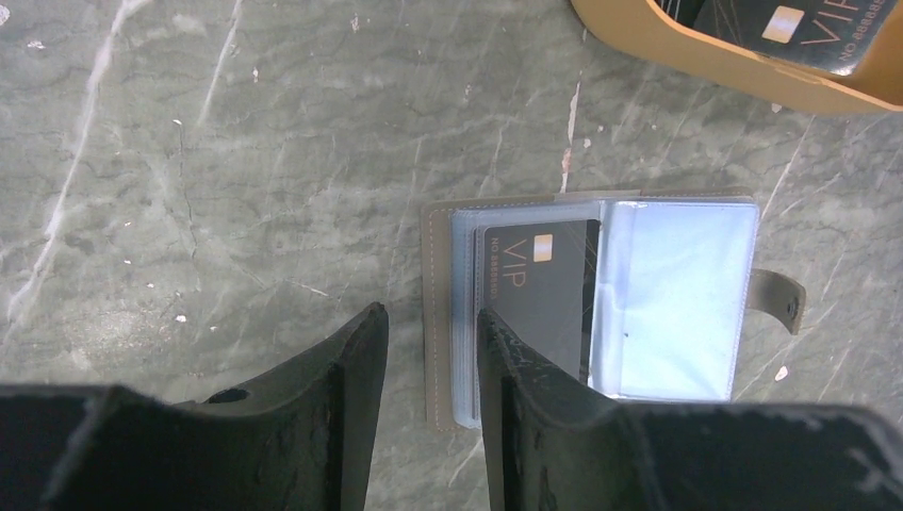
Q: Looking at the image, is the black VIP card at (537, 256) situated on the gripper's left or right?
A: right
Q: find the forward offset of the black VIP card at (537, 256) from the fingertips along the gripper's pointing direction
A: approximately 40 mm
